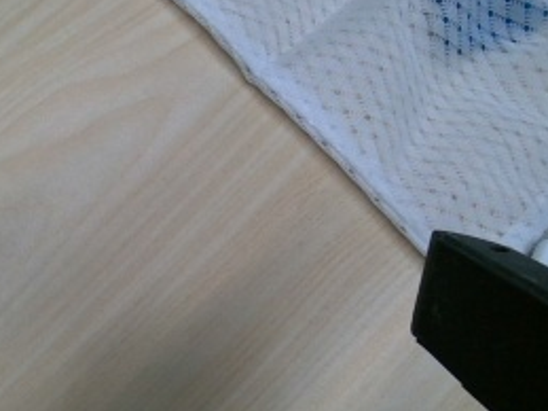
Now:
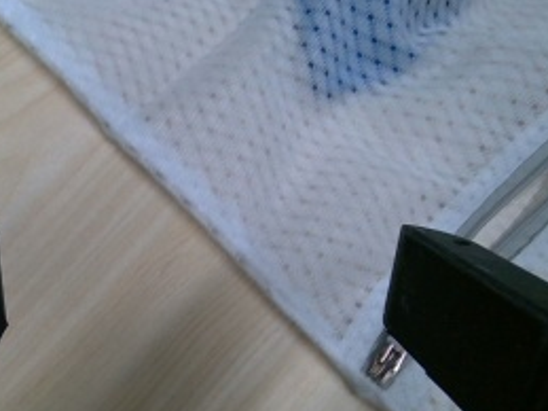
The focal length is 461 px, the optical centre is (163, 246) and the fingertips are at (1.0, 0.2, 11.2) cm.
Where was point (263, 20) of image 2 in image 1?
out of view
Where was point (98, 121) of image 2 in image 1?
[239, 67]
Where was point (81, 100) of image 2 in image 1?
[224, 47]
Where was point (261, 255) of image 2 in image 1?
[397, 194]
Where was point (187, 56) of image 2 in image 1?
[323, 10]
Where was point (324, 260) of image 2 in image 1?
[458, 202]
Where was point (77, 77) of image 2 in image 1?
[221, 25]
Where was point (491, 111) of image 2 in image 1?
out of view
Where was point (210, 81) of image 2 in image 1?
[347, 32]
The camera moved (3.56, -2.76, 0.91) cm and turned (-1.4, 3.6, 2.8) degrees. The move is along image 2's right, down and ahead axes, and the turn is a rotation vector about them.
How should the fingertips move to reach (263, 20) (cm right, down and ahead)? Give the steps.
Match in image 1: out of view, so can't triangulate
Depth ≈ 16.4 cm
Right of the camera = (x − centre x) × depth / focal length = (263 − 163) × 16.4 / 461 = 3.6 cm
Down from the camera = (y − centre y) × depth / focal length = (20 − 246) × 16.4 / 461 = -8.0 cm
From the fingertips = (right, down, depth) − fingertips = (3.6, -8.0, 16.4) − (1.0, 0.2, 11.2) = (2.6, -8.2, 5.2) cm
Would closing now pinch that exact spot? no
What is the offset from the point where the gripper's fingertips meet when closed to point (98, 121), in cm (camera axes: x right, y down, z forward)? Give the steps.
Match in image 1: (239, 67)
Lens distortion: small
Without the rotation = (239, 67) rotated by (1.4, -3.6, -2.8) degrees = (201, 53)
Disparity in x = 201 − 98 = 103 px
Pixels from centre = 201 − 163 = 38 px
Depth = (focal length × move right − pixels from centre × move ahead) / disparity = (461 × 3.56 − 38 × 0.91) / 103 = (1641.16 − 34.58) / 103 = 1606.58 / 103 = 15.6 cm
Right of the camera = (x − centre x) × depth / focal length = (98 − 163) × 15.6 / 461 = -2.2 cm
Down from the camera = (y − centre y) × depth / focal length = (121 − 246) × 15.6 / 461 = -4.2 cm
From the fingertips = (right, down, depth) − fingertips = (-2.2, -4.2, 15.6) − (1.0, 0.2, 11.2) = (-3.2, -4.4, 4.4) cm
Would closing now pinch that exact spot? no
